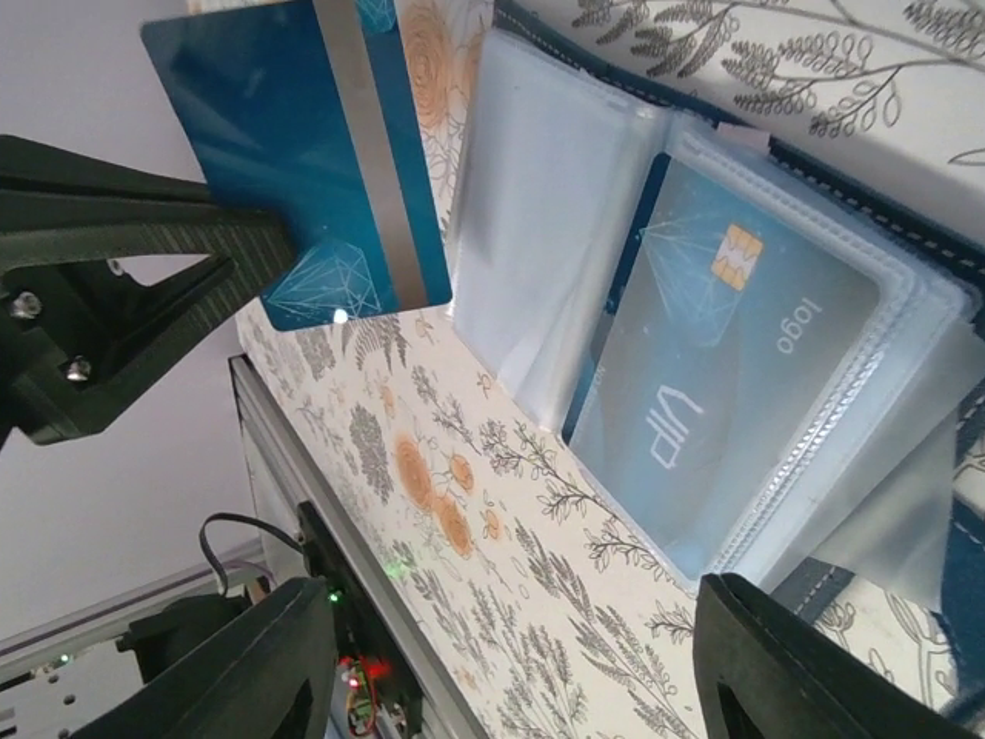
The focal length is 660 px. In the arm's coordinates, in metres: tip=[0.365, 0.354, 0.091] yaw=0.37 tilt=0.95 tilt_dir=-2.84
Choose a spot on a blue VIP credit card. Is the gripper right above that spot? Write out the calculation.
Blue VIP credit card: at (744, 311)
Spot straight below the gripper: (792, 474)
Gap right in the image ≈ -0.014 m
Gap up in the image ≈ 0.029 m
Image right, in the arm's axes = (cos(yaw), sin(yaw)) = (cos(0.37), sin(0.37)) = (0.932, 0.362)
Image up, in the arm's axes = (-sin(yaw), cos(yaw)) = (-0.362, 0.932)
Move = gap right · image right + gap up · image up = -0.014 · (0.932, 0.362) + 0.029 · (-0.362, 0.932) = (-0.024, 0.022) m
Goal = tip + move = (0.365, 0.354) + (-0.024, 0.022) = (0.341, 0.376) m
Length of the move = √((-0.024)² + 0.022²) = 0.033 m
Lined up (within 0.02 m)? 0.033 ≥ 0.02, so no
